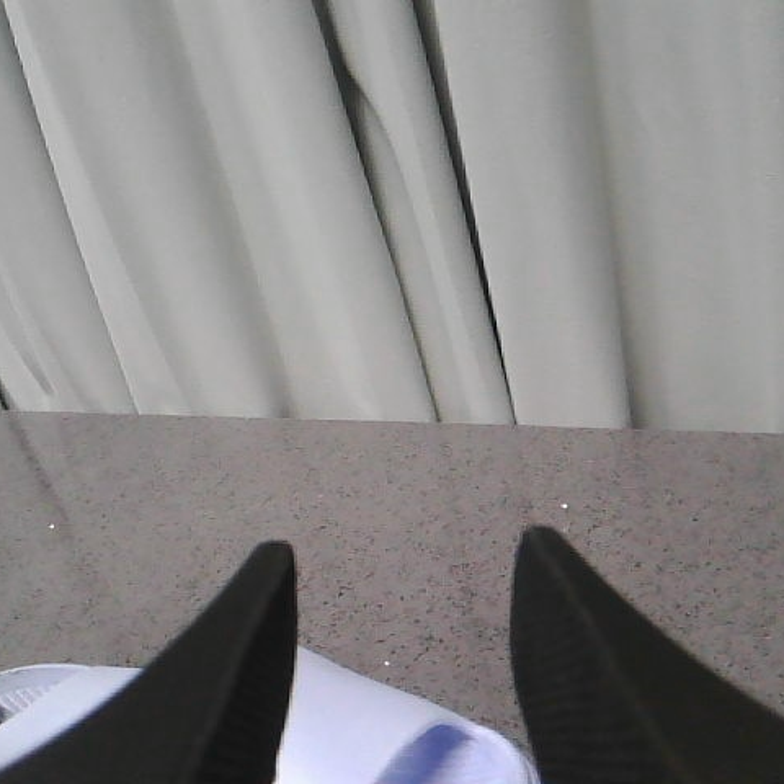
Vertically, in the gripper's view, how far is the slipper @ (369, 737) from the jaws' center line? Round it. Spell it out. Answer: Sixteen centimetres down
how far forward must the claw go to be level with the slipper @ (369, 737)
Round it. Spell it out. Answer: Thirteen centimetres
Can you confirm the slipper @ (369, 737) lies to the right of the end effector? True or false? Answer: False
